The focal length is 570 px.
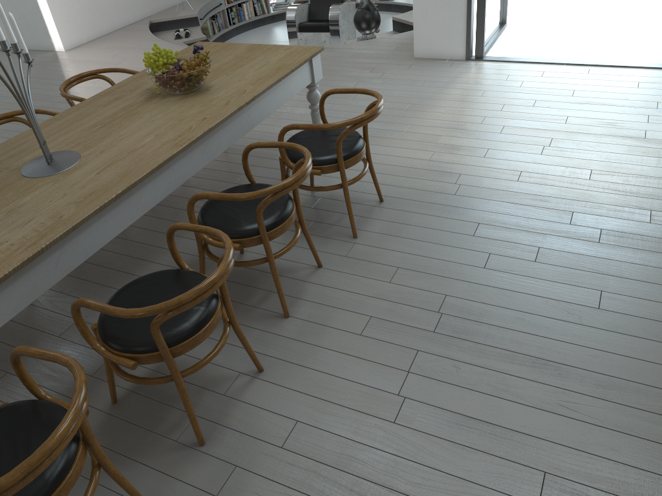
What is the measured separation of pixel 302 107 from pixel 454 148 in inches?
60.7

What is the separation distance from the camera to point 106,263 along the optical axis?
3341 mm

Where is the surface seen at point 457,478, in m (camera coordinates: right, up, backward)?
(0.44, -0.87, -2.01)

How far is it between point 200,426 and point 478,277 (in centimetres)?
150

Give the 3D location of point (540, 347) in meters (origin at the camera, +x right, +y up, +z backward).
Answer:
(0.90, -0.50, -2.47)

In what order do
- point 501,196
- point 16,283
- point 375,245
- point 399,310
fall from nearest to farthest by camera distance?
1. point 16,283
2. point 399,310
3. point 375,245
4. point 501,196

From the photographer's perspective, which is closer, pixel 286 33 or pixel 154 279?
pixel 154 279

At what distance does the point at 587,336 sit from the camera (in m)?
2.49

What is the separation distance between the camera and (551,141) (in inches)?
157

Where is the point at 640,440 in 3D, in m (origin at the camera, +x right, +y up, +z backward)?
(1.11, -0.75, -2.06)

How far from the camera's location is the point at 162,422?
2354 mm

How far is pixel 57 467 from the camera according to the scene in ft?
5.45

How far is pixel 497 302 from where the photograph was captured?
2.72m

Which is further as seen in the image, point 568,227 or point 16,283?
point 568,227

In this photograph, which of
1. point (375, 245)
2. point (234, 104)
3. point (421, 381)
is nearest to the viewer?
point (421, 381)

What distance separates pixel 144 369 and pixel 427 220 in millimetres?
1741

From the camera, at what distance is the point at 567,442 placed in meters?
2.08

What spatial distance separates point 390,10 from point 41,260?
9023 mm

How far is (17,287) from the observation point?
2042 millimetres

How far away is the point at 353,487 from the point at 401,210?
5.91 feet

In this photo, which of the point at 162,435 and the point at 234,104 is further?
the point at 234,104

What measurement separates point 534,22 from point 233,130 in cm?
459

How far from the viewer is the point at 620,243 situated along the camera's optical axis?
9.80 ft
